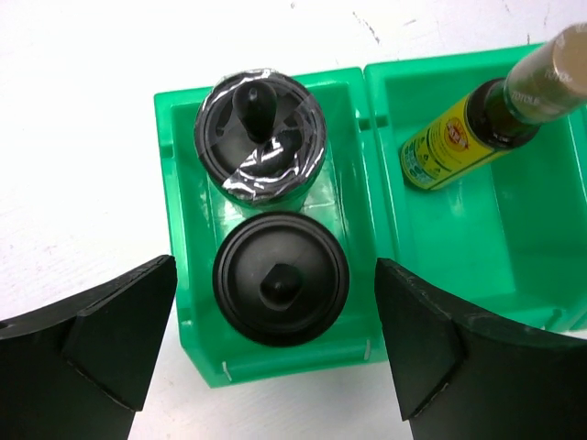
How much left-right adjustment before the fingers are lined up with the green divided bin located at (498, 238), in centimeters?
right 16.5 cm
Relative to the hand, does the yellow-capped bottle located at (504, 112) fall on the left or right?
right
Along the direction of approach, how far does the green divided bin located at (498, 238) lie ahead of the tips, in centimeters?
around 8.2 cm
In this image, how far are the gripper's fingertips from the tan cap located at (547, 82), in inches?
around 4.8 in
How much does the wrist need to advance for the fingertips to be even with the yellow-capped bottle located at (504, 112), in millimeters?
around 55 mm
